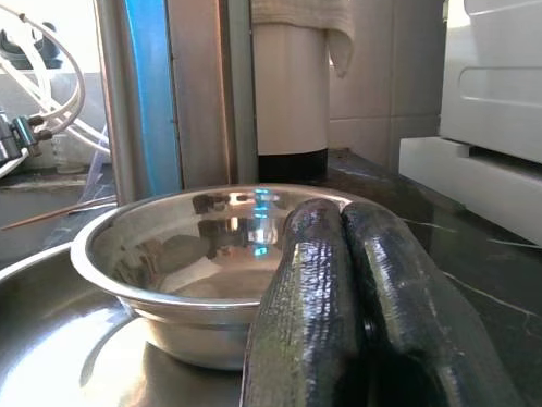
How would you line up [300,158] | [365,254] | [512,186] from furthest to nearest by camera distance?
[300,158] > [512,186] > [365,254]

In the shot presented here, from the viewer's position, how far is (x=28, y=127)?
413mm

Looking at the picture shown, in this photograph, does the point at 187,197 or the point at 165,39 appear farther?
the point at 165,39

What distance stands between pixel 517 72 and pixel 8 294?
16.28 inches

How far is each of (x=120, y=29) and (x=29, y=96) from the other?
288 mm

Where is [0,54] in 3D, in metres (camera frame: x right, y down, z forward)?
(-0.340, -0.188, 0.555)

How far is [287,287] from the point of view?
65 millimetres

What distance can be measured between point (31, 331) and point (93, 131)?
1.190 ft

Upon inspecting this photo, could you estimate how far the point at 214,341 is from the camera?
0.166m

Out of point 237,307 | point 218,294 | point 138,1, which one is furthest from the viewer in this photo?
point 138,1

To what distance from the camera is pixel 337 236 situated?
0.255ft

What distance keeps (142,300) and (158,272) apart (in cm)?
7.5

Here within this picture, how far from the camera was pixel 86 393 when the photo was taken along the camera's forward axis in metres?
0.179

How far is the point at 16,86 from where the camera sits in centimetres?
53.1

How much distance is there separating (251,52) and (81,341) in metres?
0.222

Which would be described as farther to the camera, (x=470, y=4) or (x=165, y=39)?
(x=470, y=4)

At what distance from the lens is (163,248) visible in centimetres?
23.4

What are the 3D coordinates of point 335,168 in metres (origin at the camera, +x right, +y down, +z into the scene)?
(0.079, -0.043, 0.519)

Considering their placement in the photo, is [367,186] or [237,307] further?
[367,186]

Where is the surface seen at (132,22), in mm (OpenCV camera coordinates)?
(-93, -122, 292)

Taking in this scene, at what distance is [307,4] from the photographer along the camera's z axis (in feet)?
1.466

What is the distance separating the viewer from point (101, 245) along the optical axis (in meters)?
0.212

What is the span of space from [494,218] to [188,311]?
1.157ft
